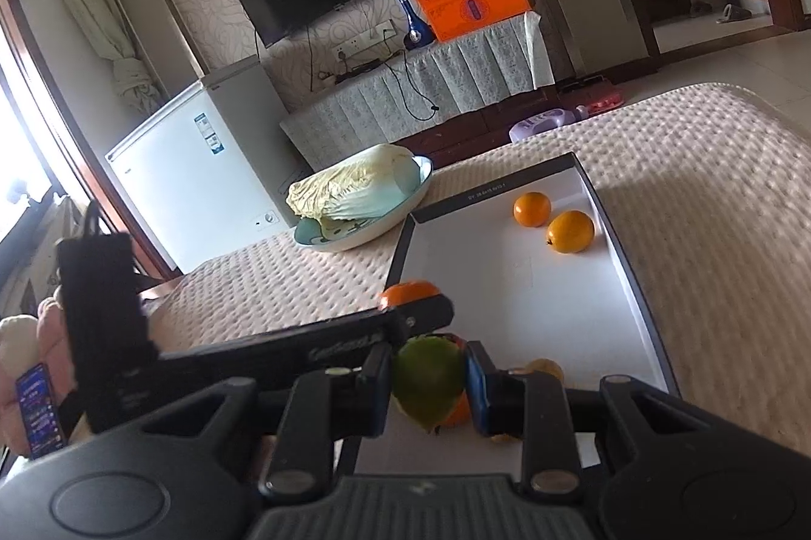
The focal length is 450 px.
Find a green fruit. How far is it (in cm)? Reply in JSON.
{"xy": [426, 382], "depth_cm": 12.6}
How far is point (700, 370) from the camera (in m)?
0.20
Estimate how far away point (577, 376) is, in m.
0.24
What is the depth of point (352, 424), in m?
0.09
